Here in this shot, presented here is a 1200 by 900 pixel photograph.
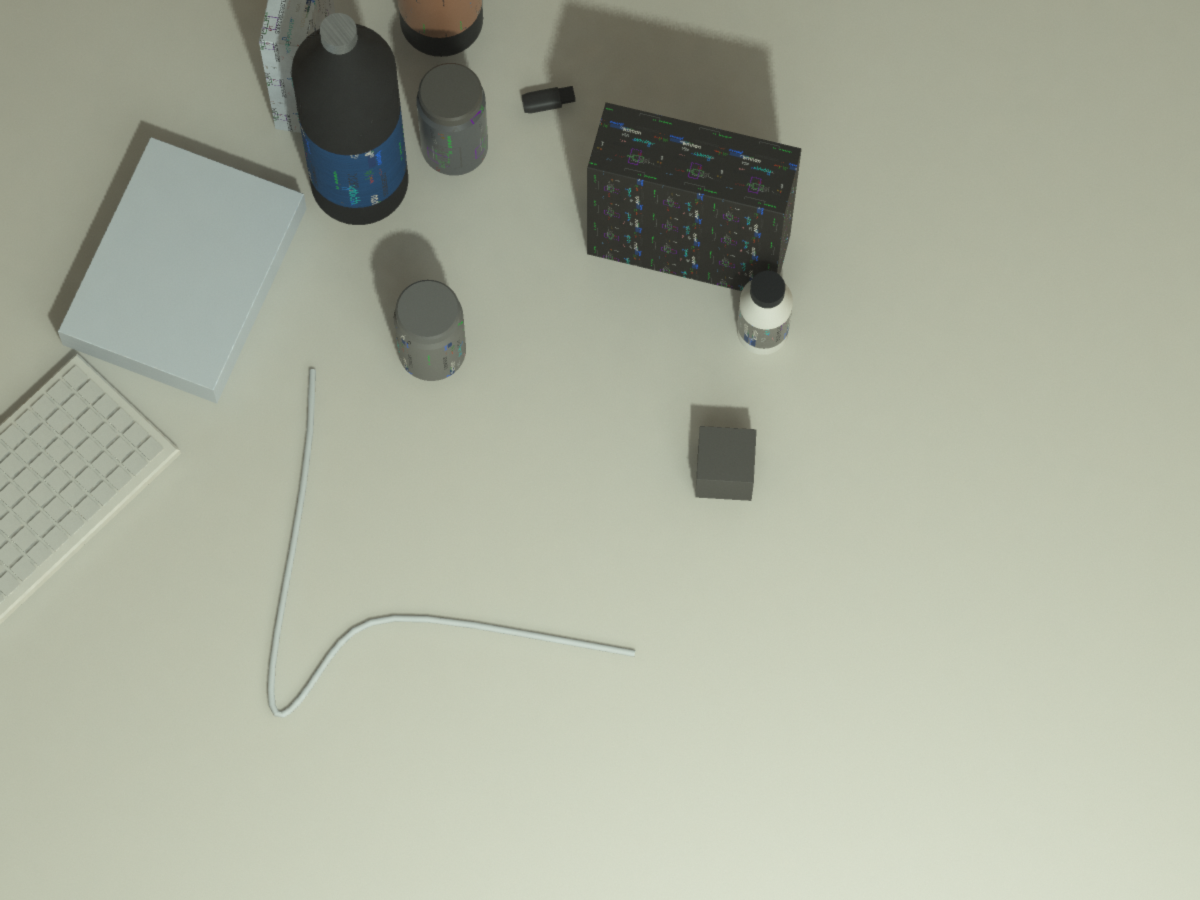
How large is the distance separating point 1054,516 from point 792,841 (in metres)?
0.371

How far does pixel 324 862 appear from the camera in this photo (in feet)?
10.579

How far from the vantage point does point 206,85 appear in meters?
3.461

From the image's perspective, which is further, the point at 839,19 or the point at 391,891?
the point at 839,19

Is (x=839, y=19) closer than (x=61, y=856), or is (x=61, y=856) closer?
(x=61, y=856)

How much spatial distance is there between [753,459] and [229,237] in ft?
1.657

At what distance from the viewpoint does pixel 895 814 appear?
3240mm

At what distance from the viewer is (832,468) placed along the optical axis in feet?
10.963

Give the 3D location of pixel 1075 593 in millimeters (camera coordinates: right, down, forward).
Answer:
(411, 124, 3305)

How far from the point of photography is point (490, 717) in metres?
3.267

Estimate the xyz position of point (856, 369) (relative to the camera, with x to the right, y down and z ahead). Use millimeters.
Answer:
(226, -71, 3372)

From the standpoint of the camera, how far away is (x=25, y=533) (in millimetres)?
3302

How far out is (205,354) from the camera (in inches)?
131.39

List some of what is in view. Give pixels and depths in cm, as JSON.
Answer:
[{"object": "bottle", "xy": [351, 121], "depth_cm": 320.4}, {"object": "box", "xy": [689, 198], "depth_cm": 323.0}]

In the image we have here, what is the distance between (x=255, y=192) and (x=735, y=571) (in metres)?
0.543

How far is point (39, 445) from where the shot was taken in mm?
3330

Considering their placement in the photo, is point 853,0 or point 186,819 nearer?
point 186,819

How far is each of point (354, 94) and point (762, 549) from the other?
0.532m
